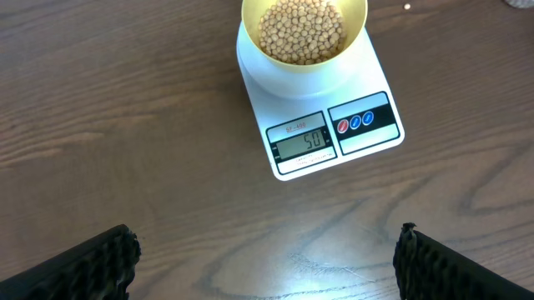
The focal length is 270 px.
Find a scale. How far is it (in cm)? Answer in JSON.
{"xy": [327, 113], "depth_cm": 30.3}
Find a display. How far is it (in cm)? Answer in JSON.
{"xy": [304, 142], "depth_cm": 30.4}
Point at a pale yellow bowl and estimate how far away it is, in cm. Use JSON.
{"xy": [359, 12], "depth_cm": 26.1}
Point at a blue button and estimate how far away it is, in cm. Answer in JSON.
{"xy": [370, 116], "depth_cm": 30.0}
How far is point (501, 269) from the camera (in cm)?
28.4
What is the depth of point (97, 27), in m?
0.373
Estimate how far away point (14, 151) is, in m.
0.358
